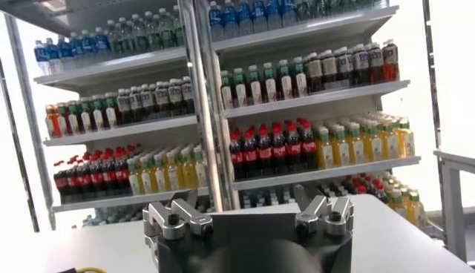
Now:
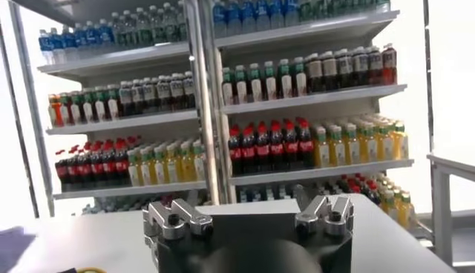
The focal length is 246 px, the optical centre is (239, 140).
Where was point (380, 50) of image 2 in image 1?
[380, 47]
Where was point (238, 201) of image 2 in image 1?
[242, 206]
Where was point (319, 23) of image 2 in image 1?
[316, 22]
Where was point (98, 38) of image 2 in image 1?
[94, 46]
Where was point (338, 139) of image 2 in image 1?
[341, 139]
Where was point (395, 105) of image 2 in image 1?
[398, 102]
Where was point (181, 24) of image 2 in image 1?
[177, 29]
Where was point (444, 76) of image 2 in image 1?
[446, 71]
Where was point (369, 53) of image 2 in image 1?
[369, 50]
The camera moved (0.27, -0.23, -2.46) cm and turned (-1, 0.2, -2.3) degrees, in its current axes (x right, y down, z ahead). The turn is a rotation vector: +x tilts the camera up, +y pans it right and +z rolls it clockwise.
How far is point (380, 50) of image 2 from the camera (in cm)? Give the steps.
In image 1: (380, 47)
Lens distortion: small
Corrected for the turn = (380, 47) rotated by (1, -0.2, 2.3) degrees = (384, 48)
Shift in x = 384 − 380 = 4 px, too small to triangulate
Estimated depth ≈ 115.0 cm
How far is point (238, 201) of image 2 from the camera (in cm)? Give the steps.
In image 1: (242, 206)
Lens distortion: small
Corrected for the turn = (242, 206) rotated by (1, -0.2, 2.3) degrees = (239, 201)
Shift in x = 239 − 238 = 1 px, too small to triangulate
Estimated depth ≈ 138.8 cm
